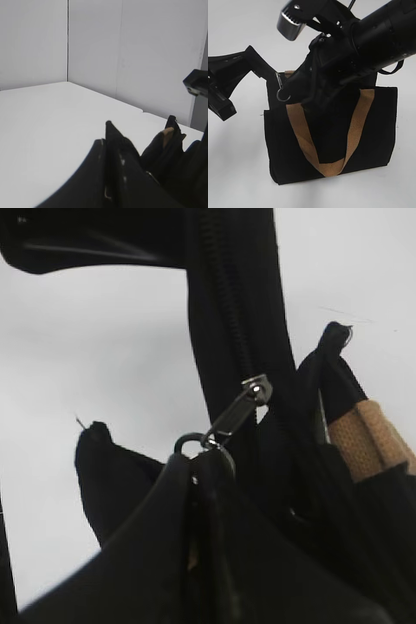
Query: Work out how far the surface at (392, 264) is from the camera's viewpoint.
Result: I'd say 42.1 cm.
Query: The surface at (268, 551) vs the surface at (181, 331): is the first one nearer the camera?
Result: yes
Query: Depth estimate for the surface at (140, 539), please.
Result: About 7.8 cm from the camera.
